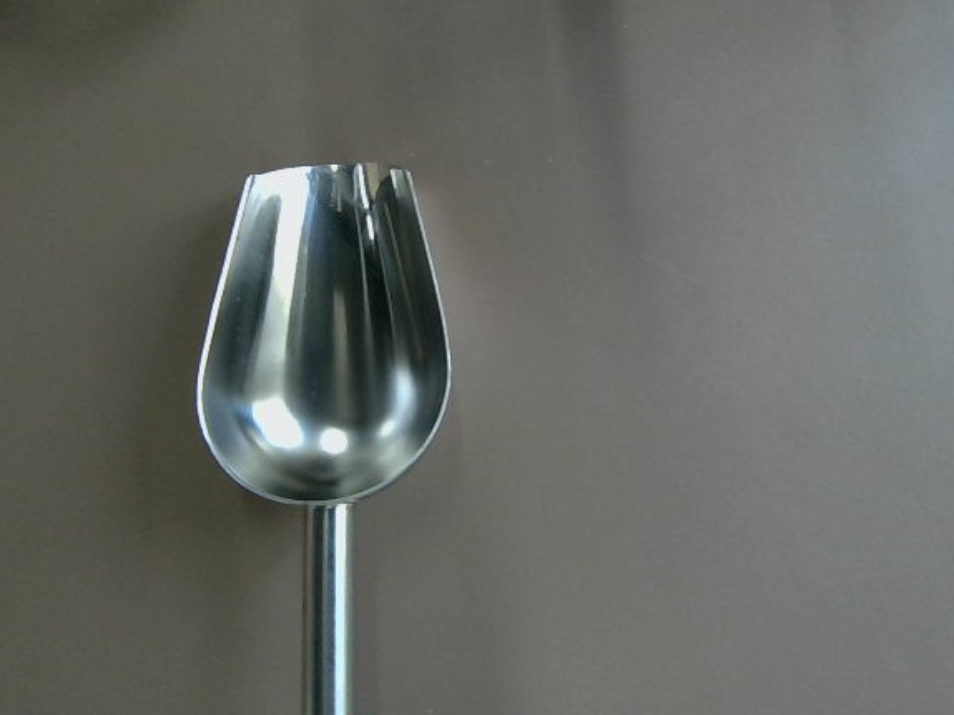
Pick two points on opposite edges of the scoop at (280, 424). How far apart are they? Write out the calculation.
True size ≈ 8.7 cm
Edges: (198, 405), (420, 457)
Size in the image = √((420 - 198)² + (457 - 405)²) = 228 px
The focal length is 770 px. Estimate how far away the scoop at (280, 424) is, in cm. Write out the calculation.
Depth = focal length · true size / size in the image = 770 · 8.7 / 228 = 29.4 cm
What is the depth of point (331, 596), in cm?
29.3
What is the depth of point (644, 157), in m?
0.341
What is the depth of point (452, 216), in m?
0.340
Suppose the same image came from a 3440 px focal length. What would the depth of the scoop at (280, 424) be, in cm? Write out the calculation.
Depth = focal length · true size / size in the image = 3440 · 8.7 / 228 = 131.3 cm
